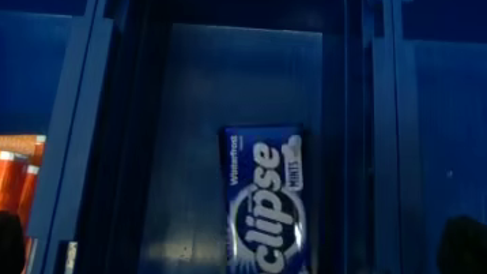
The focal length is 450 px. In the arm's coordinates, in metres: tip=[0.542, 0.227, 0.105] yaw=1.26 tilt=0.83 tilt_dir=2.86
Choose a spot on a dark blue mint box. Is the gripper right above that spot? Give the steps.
Dark blue mint box: at (263, 172)
Going straight down, the gripper lands at: (242, 225)
Error right in the picture ~ 0.009 m
Error up in the picture ~ 0.021 m
Picture right, in the arm's axes = (cos(yaw), sin(yaw)) = (cos(1.26), sin(1.26)) = (0.306, 0.952)
Picture up, in the arm's axes = (-sin(yaw), cos(yaw)) = (-0.952, 0.306)
Move = error right * picture right + error up * picture up = 0.009 * (0.306, 0.952) + 0.021 * (-0.952, 0.306) = (-0.017, 0.015) m
Goal = tip + move = (0.542, 0.227) + (-0.017, 0.015) = (0.525, 0.242) m
Distance to move = sqrt((-0.017)**2 + 0.015**2) = 0.023 m
Lined up (within 0.02 m)? 0.023 >= 0.02, so no
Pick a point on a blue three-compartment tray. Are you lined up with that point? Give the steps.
Blue three-compartment tray: at (460, 49)
Going straight down, the gripper lands at: (242, 225)
Error right in the picture ~ 0.109 m
Error up in the picture ~ 0.086 m
Picture right, in the arm's axes = (cos(yaw), sin(yaw)) = (cos(1.26), sin(1.26)) = (0.306, 0.952)
Picture up, in the arm's axes = (-sin(yaw), cos(yaw)) = (-0.952, 0.306)
Move = error right * picture right + error up * picture up = 0.109 * (0.306, 0.952) + 0.086 * (-0.952, 0.306) = (-0.049, 0.130) m
Goal = tip + move = (0.542, 0.227) + (-0.049, 0.130) = (0.493, 0.357) m
Distance to move = sqrt((-0.049)**2 + 0.130**2) = 0.139 m
Lined up (within 0.02 m)? 0.139 >= 0.02, so no
